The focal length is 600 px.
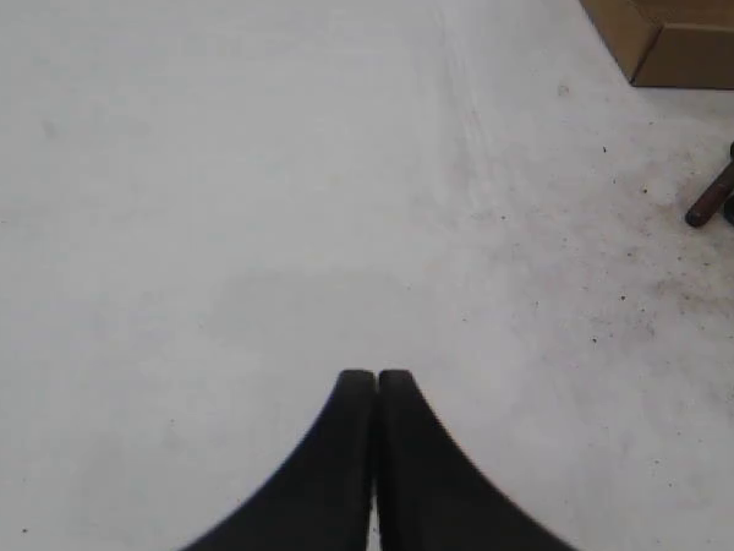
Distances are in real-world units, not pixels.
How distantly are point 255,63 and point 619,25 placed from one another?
0.225 metres

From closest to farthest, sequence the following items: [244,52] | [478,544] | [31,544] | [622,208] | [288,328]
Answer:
[478,544] → [31,544] → [288,328] → [622,208] → [244,52]

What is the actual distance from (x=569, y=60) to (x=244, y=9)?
0.207 m

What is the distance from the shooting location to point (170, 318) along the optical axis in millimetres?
233

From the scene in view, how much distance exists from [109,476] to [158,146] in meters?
0.160

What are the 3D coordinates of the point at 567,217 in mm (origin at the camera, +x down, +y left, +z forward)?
(-28, -95, 287)

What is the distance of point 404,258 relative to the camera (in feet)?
0.860

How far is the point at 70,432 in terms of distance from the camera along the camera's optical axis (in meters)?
0.203

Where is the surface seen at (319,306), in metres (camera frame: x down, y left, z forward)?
(0.012, 0.019, 0.242)

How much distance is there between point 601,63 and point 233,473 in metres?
0.325

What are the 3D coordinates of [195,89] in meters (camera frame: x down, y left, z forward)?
(-0.100, 0.093, 0.322)

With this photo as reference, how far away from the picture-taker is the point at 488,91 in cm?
34.7

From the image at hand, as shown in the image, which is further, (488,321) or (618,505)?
(488,321)

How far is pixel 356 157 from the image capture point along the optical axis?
0.300m

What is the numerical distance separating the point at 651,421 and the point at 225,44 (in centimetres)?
29.4

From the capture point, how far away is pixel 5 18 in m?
0.348

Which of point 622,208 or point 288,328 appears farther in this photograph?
point 622,208

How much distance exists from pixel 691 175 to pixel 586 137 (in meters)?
0.056

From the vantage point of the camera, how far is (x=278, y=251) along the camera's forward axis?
0.846 feet

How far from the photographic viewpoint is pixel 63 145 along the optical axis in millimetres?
286

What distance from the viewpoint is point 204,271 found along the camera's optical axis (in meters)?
0.248

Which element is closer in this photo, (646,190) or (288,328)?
(288,328)

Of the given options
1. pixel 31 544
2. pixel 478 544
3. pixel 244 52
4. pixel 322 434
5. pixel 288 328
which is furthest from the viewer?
pixel 244 52
